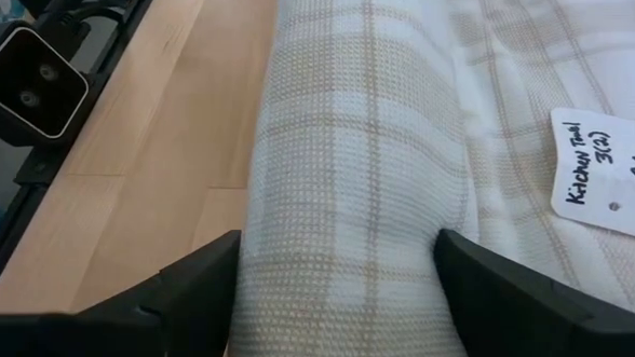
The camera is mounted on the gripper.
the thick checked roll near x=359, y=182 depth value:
9.4 cm
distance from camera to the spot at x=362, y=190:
9.3 cm
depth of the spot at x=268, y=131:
10.7 cm
